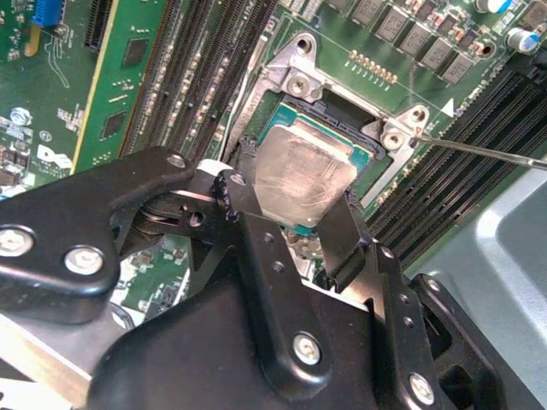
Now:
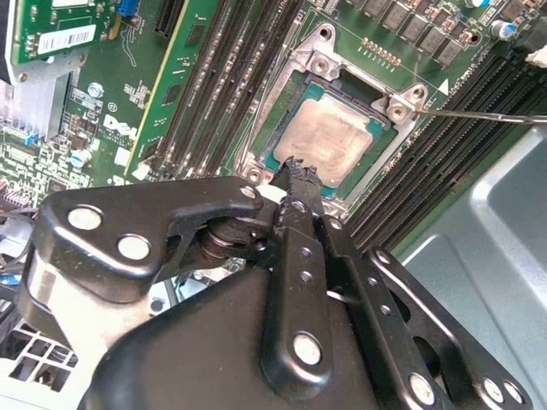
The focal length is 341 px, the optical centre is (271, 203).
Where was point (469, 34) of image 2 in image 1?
[480, 45]
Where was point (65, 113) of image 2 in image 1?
out of view
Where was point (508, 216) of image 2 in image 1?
[523, 259]
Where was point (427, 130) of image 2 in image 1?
[428, 158]
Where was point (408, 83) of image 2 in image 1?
[405, 104]
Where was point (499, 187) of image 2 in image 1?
[509, 220]
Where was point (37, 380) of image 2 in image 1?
out of view
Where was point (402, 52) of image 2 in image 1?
[398, 67]
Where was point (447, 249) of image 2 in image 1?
[450, 291]
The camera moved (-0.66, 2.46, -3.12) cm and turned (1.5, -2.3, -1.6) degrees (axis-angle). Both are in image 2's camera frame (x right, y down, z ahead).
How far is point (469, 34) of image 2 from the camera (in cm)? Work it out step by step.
Match in image 1: (480, 45)
Lens distortion: small
Corrected for the turn = (480, 45) rotated by (-1.5, 2.3, 1.6) degrees = (501, 58)
Shift in x = 501 - 469 = 32 px
Pixels from centre = 501 - 271 = 230 px
Depth = (focal length * move right - pixels from centre * move ahead) / shift = (341 * (-0.66) - 230 * (-3.12)) / 32 = (-225.06 - (-717.6)) / 32 = 492.54 / 32 = 15.4 cm
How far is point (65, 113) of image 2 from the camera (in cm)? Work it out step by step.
Match in image 1: out of view, so can't triangulate
Depth: about 19.1 cm
